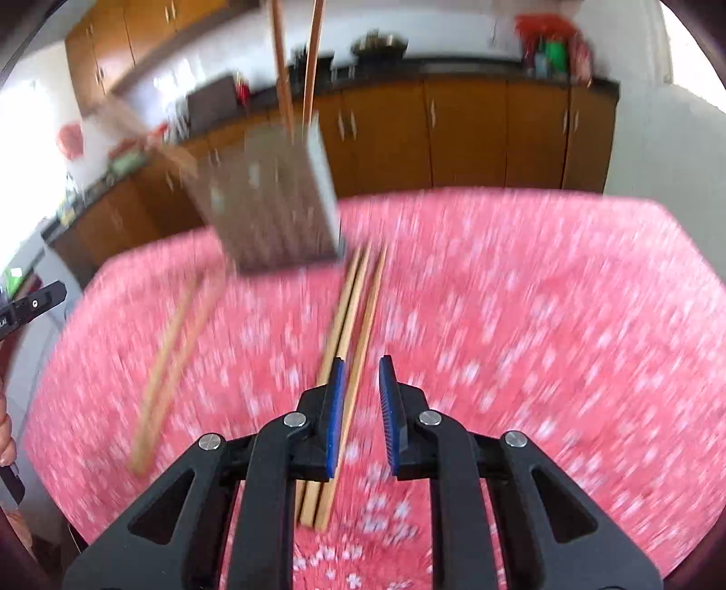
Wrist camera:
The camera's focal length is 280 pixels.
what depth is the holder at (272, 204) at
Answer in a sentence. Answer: The distance between the lens and the holder at (272, 204) is 238 mm.
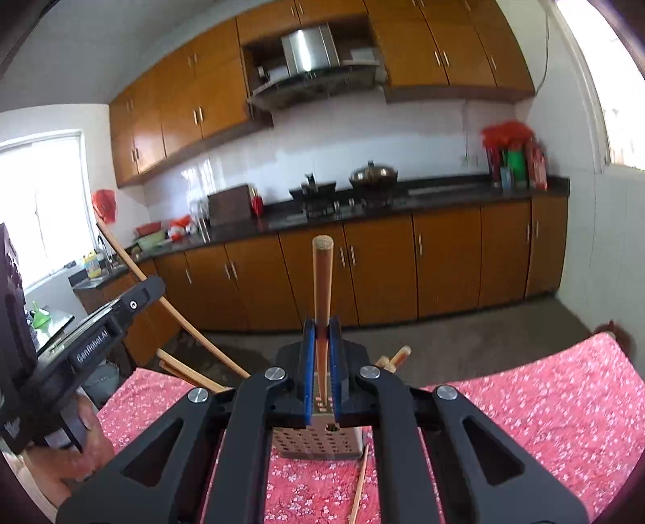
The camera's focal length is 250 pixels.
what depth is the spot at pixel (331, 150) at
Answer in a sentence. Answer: The distance between the lens and the spot at pixel (331, 150) is 1743 mm.
